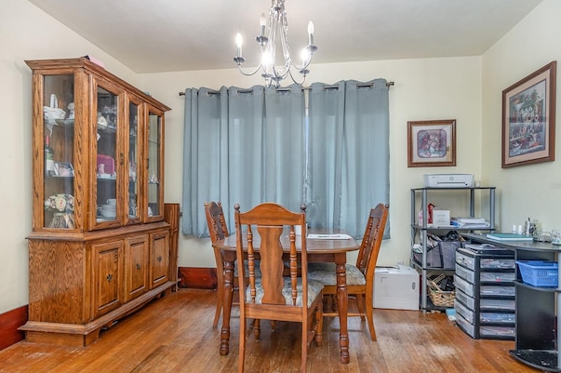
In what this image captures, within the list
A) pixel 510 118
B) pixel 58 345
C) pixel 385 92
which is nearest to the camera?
pixel 58 345

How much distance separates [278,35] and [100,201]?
204cm

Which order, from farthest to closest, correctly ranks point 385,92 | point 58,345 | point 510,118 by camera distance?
point 385,92, point 510,118, point 58,345

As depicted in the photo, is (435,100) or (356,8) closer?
(356,8)

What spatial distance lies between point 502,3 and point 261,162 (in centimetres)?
245

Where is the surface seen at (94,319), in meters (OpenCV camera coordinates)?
(-1.36, 0.97, 2.30)

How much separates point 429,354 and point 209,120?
2975mm

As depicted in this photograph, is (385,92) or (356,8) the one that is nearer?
(356,8)

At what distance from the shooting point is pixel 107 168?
2.60m

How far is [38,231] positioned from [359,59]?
329 centimetres

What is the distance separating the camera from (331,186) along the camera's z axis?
327 cm

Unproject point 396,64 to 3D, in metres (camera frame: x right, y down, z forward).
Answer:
(1.26, -1.32, 3.33)

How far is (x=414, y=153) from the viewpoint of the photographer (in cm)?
329

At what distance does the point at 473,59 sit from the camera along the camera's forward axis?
3.23m

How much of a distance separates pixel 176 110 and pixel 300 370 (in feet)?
10.0

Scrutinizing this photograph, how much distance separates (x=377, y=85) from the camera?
3.25 meters

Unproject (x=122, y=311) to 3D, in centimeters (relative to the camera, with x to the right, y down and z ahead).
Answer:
(-128, 101, 254)

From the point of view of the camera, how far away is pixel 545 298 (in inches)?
82.6

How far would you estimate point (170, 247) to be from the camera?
11.4ft

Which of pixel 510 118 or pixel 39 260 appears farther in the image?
pixel 510 118

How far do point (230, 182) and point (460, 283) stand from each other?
236 centimetres

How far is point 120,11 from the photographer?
248 centimetres

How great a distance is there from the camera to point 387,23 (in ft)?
8.57
